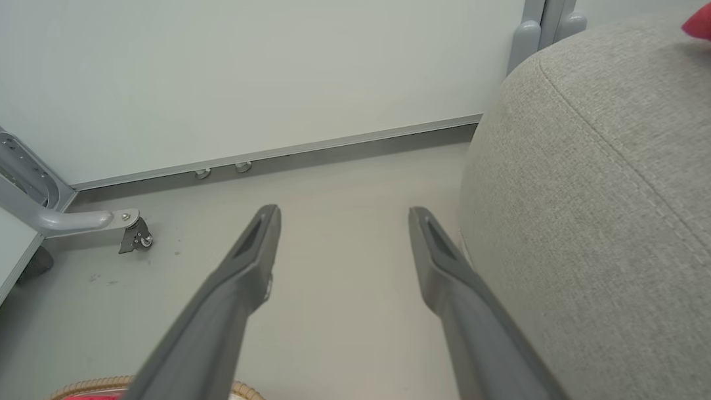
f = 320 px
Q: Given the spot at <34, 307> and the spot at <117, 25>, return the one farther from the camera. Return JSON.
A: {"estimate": "spot at <34, 307>"}
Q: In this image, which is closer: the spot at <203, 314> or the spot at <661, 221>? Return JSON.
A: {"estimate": "spot at <203, 314>"}
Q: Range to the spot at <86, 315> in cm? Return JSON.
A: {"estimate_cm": 53.8}
